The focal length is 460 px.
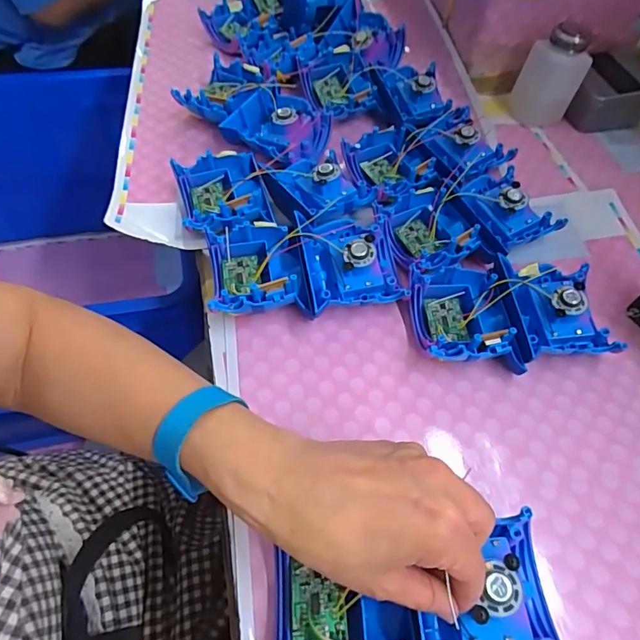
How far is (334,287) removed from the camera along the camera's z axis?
0.397 meters

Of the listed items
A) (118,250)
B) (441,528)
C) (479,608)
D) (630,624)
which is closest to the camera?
(441,528)

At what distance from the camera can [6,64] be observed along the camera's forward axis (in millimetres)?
761

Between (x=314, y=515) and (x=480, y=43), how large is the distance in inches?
21.99

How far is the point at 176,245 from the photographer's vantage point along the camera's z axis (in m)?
0.424

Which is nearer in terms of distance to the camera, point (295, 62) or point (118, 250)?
point (295, 62)

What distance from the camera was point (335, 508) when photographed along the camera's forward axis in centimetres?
21.2

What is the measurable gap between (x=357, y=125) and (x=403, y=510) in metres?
0.446

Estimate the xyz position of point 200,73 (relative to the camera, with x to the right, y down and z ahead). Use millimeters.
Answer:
(-142, -293, 545)

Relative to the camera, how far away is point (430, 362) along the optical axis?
0.375 m

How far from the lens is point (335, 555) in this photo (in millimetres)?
211

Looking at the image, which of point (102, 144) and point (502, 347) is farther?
point (102, 144)

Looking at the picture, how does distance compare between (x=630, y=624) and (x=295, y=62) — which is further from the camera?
(x=295, y=62)

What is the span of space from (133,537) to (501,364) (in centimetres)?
35.2

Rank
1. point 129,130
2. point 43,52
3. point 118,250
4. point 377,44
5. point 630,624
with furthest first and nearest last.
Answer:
point 118,250, point 43,52, point 377,44, point 129,130, point 630,624

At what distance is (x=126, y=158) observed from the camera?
1.550 feet

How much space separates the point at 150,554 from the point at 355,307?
287 millimetres

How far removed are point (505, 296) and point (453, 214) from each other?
11.5 cm

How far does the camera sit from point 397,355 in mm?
377

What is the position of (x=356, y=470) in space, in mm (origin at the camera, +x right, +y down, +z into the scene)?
(17, 72, 224)

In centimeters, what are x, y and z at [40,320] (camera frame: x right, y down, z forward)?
(-16.8, 0.0, 27.9)

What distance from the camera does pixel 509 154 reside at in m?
0.470

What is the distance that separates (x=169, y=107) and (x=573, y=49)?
450mm
